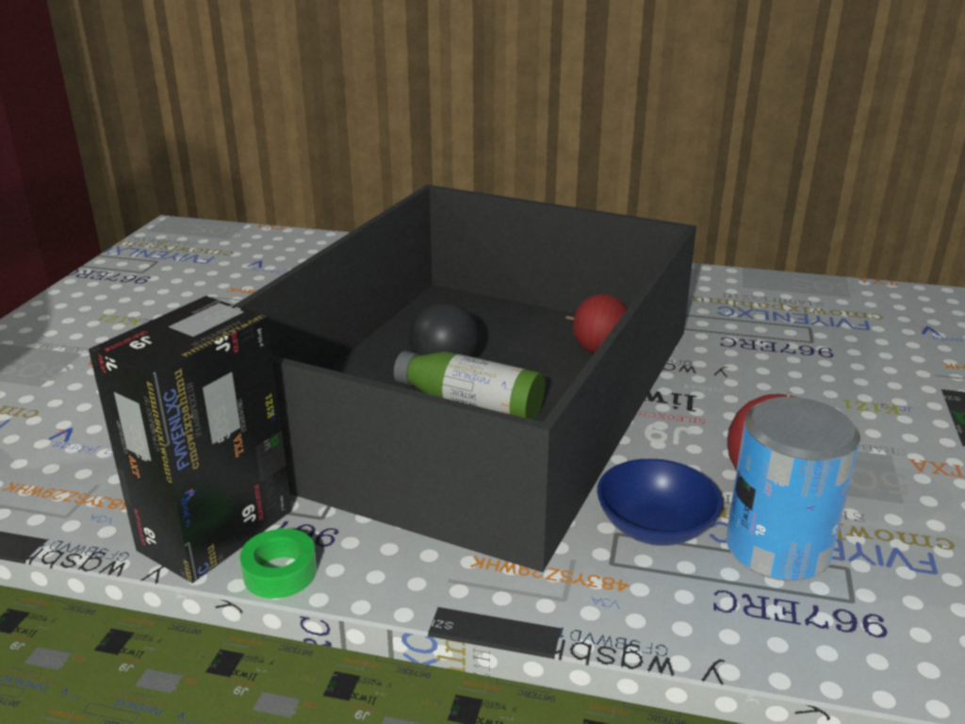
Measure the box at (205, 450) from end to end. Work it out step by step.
True size ~ 17.9 cm
Edges: (172, 311), (230, 556)
Size in pixels = sqrt((230 - 172)**2 + (556 - 311)**2) = 252 px
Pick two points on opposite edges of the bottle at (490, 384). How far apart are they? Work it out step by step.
True size ~ 13.8 cm
Edges: (396, 362), (543, 397)
Size in pixels = sqrt((543 - 396)**2 + (397 - 362)**2) = 151 px
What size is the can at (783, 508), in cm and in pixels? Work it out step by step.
True size ~ 12.6 cm
Edges: (767, 577), (809, 399)
Size in pixels = sqrt((809 - 767)**2 + (577 - 399)**2) = 183 px
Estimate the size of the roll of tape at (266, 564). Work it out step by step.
True size ~ 4.9 cm
Edges: (241, 569), (314, 557)
Size in pixels = sqrt((314 - 241)**2 + (569 - 557)**2) = 74 px
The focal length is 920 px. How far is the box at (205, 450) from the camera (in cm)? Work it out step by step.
Distance from the camera = focal length * true size / size in pixels = 920 * 17.9 / 252 = 65.3 cm
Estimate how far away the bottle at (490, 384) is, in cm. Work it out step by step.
Distance from the camera = focal length * true size / size in pixels = 920 * 13.8 / 151 = 84.1 cm
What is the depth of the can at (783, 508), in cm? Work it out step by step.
Distance from the camera = focal length * true size / size in pixels = 920 * 12.6 / 183 = 63.3 cm
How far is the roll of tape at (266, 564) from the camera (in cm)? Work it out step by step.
Distance from the camera = focal length * true size / size in pixels = 920 * 4.9 / 74 = 60.9 cm
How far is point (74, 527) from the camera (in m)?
0.695
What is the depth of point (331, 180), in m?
3.215
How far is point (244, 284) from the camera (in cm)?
107.7
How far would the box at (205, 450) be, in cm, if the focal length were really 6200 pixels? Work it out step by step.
Distance from the camera = focal length * true size / size in pixels = 6200 * 17.9 / 252 = 440.4 cm
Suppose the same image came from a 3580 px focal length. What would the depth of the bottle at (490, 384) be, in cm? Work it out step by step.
Distance from the camera = focal length * true size / size in pixels = 3580 * 13.8 / 151 = 327.2 cm
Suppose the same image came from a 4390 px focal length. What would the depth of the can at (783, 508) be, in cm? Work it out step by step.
Distance from the camera = focal length * true size / size in pixels = 4390 * 12.6 / 183 = 302.3 cm
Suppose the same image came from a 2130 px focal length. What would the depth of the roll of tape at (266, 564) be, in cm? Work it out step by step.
Distance from the camera = focal length * true size / size in pixels = 2130 * 4.9 / 74 = 141.0 cm
